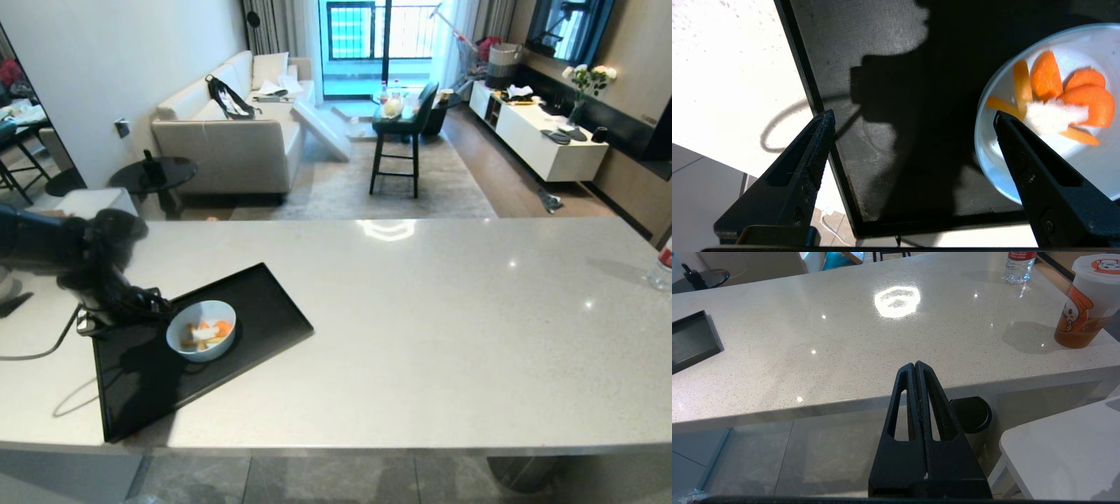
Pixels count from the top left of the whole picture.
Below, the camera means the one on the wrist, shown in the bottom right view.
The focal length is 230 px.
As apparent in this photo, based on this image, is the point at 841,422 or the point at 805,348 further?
the point at 841,422

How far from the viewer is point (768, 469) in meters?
1.19

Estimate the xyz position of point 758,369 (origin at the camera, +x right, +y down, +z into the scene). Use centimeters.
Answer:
(-29.8, -2.3, 48.2)

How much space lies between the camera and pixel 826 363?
46.4 centimetres

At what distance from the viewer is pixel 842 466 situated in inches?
45.39

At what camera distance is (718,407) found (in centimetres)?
42.3

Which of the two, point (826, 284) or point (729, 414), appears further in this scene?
point (826, 284)

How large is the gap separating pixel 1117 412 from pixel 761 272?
2.55 meters

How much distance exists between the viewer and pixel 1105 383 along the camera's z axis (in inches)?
16.71

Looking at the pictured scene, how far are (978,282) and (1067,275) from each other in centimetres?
210.4

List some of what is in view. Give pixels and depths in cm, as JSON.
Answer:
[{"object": "black-topped steel cylinder", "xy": [971, 418], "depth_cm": 92.4}]

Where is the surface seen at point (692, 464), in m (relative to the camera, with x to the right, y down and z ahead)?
(-0.972, 0.404, 1.059)

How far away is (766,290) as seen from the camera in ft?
2.43

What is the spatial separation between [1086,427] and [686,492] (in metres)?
1.52

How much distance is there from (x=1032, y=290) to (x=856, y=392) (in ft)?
1.63

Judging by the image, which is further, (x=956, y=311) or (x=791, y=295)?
(x=791, y=295)

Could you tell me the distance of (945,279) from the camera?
63.3cm

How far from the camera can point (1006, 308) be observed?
0.51 meters
